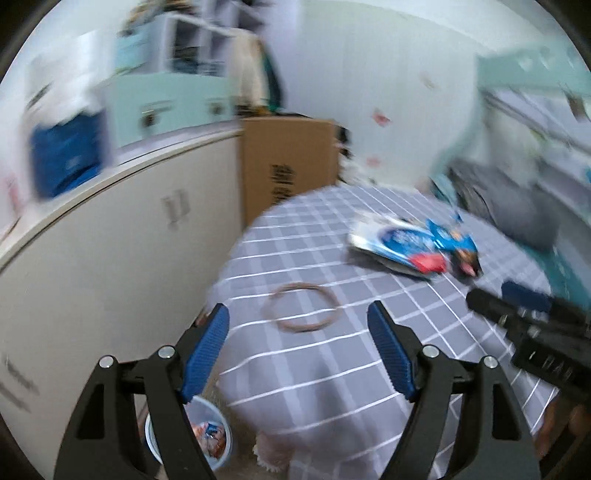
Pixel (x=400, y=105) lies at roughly 1.297 m from the camera.
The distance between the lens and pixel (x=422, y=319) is 0.202 m.
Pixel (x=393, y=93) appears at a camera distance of 1.262 m.
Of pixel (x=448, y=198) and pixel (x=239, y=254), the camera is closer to pixel (x=239, y=254).
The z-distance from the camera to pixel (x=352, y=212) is 0.398 m.
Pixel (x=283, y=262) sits 0.275 m from the camera.
